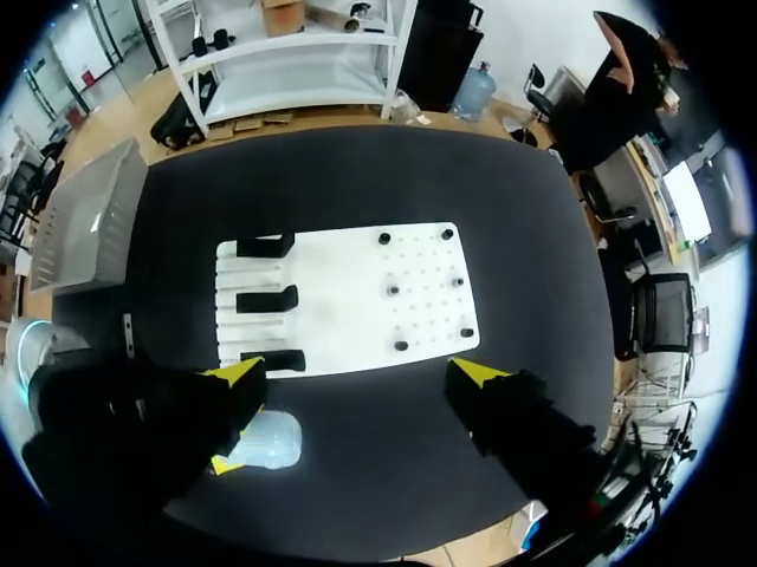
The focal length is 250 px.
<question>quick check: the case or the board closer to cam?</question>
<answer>the case</answer>
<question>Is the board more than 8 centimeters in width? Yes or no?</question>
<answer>yes</answer>
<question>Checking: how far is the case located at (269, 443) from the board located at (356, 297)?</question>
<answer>18.6 centimeters</answer>
